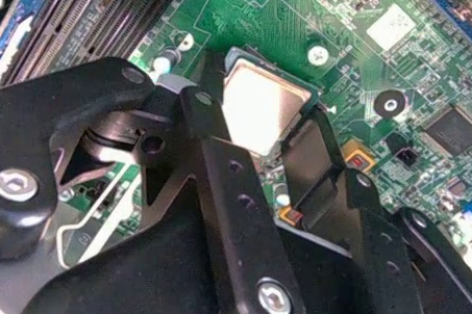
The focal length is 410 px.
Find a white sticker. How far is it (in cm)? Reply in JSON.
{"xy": [394, 24], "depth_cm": 14.1}
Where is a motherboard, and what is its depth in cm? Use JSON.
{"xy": [422, 35], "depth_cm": 14.4}
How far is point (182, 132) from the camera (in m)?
0.102
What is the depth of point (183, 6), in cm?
13.9
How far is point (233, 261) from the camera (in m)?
0.070
